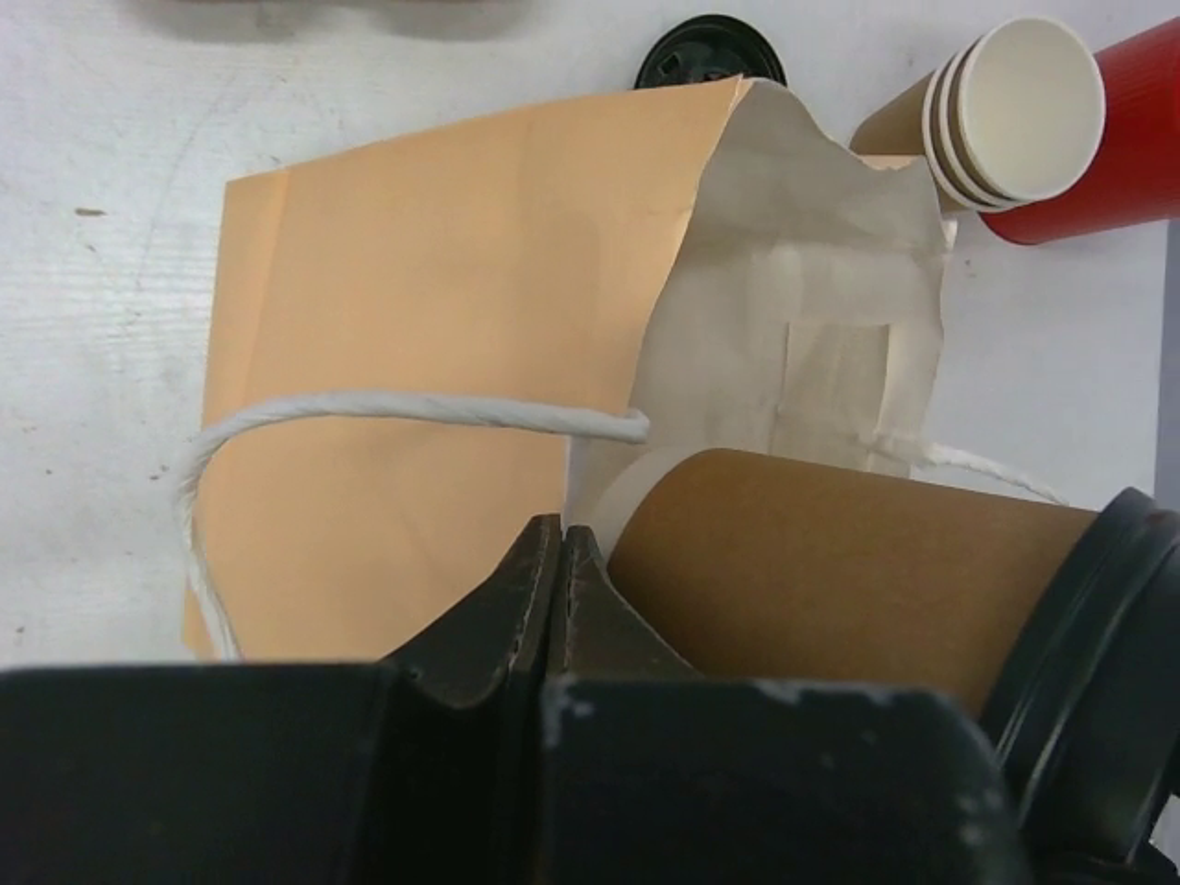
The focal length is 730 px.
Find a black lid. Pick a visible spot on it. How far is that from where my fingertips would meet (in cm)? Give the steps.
Where the fingertips would meet: pixel (561, 534), depth: about 14.9 cm
Black lid: pixel (710, 47), depth: about 40.5 cm
Ahead = object depth - fingertip depth = 40.5 - 14.9 = 25.6 cm
Right of the fingertips: about 7.5 cm
Down from the fingertips: about -24.5 cm
Total distance = sqrt(ahead^2 + right^2 + down^2) = sqrt(25.6^2 + 7.5^2 + (-24.5)^2) = 36.2 cm
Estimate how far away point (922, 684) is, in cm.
10.1
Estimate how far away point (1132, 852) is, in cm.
8.4
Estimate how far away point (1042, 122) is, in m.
0.362
